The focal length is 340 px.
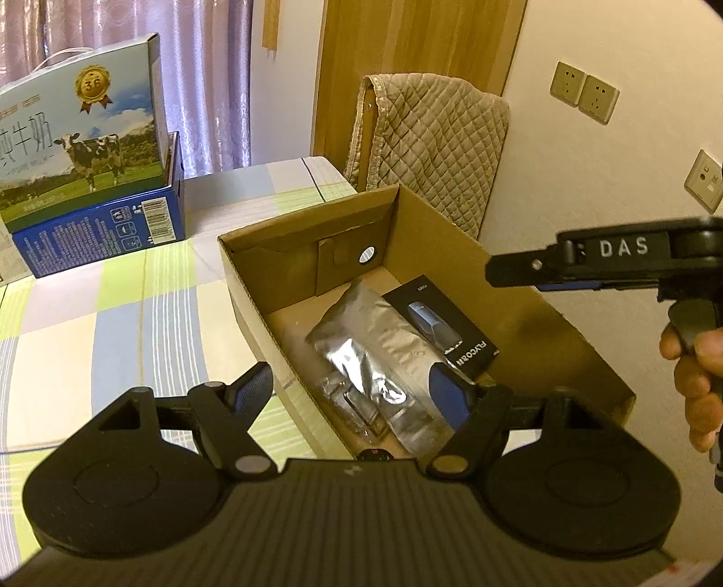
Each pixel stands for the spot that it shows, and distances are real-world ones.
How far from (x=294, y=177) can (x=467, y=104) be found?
1.390ft

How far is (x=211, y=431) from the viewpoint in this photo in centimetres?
7.0

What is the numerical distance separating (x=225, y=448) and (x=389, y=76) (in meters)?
0.660

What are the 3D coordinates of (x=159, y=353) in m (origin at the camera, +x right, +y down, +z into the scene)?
(-0.214, 0.074, 0.326)

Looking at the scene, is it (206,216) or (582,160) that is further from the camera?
(582,160)

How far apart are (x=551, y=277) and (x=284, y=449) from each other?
0.263 metres

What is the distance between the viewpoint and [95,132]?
28.2 centimetres

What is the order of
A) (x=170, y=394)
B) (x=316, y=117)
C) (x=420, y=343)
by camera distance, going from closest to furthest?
(x=420, y=343), (x=170, y=394), (x=316, y=117)

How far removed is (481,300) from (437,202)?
0.523 m

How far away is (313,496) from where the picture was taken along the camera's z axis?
0.052 m

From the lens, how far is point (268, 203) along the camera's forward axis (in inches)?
20.99

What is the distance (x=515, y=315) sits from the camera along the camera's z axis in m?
0.299

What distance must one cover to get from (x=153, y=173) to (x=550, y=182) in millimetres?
804

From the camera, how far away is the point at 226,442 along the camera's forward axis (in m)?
0.067

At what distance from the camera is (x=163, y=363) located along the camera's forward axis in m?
0.320

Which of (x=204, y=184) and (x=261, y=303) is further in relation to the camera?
(x=204, y=184)

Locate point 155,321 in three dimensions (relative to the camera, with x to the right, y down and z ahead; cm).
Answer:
(-23.5, 4.1, 35.3)

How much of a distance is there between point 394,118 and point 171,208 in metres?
0.441

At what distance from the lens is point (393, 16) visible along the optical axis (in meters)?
0.488

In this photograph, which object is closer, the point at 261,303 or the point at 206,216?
the point at 261,303

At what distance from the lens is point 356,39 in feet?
1.654

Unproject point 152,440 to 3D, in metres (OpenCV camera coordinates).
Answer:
(-0.045, 0.034, 0.060)

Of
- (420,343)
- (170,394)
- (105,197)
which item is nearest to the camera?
(420,343)
